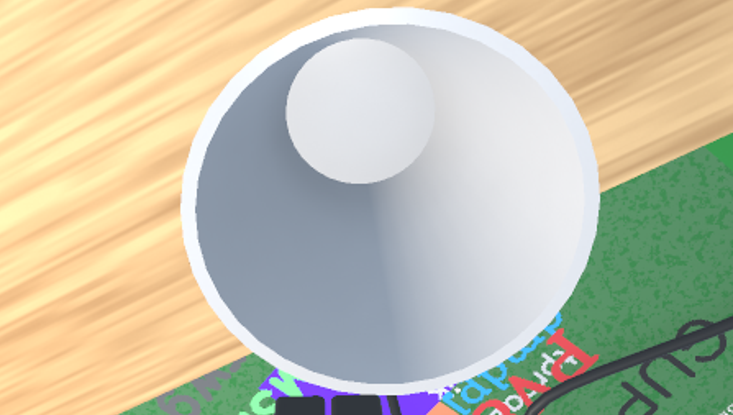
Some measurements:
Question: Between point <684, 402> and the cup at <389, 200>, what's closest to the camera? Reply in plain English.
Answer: The closer one is the cup at <389, 200>.

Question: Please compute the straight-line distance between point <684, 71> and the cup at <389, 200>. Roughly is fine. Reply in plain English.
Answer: Roughly 4 in in a straight line.

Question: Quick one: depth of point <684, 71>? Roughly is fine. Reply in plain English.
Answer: Maybe 8 in.

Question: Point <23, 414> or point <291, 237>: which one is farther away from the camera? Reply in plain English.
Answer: It's point <23, 414>.

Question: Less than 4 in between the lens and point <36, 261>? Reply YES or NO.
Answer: NO

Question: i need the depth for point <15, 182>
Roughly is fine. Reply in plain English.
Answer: Approximately 8 in.

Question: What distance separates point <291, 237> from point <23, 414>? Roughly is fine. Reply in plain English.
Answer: roughly 7 in

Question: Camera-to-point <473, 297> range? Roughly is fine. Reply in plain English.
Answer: Roughly 6 in from the viewpoint.

